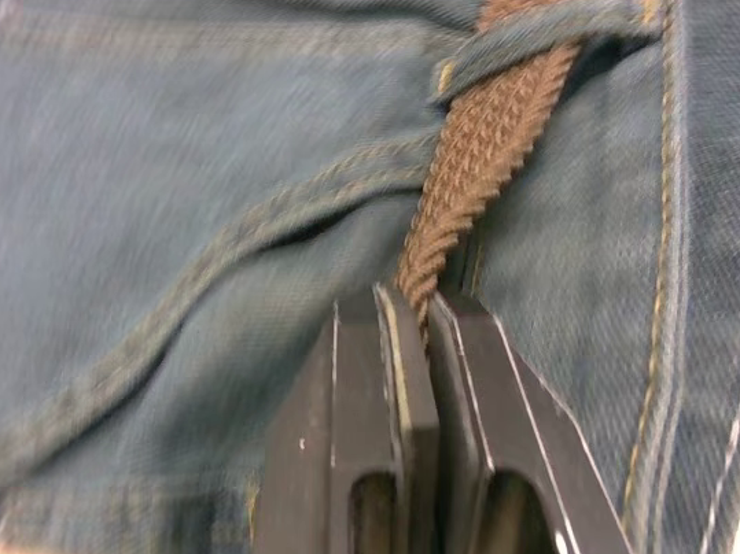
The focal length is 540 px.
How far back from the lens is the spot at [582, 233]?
I'd say 0.096 m.
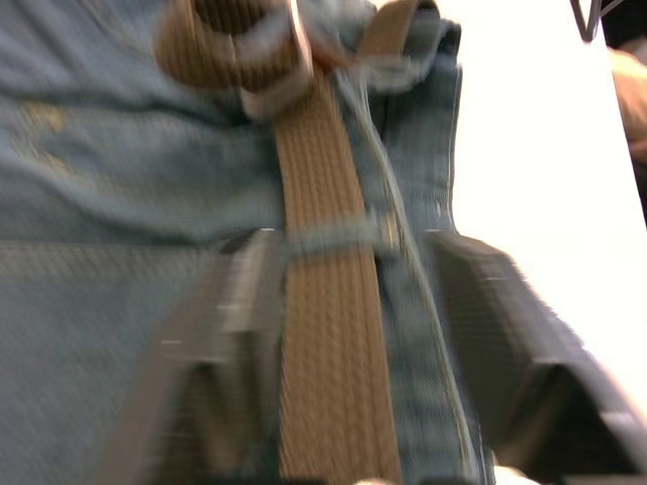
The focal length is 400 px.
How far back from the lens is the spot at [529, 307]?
I'd say 0.064 m.
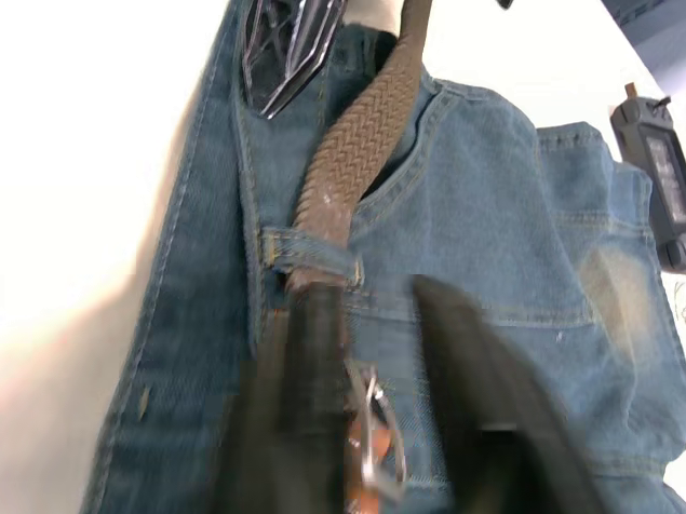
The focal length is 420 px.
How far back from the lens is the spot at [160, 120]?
I'd say 0.169 m.
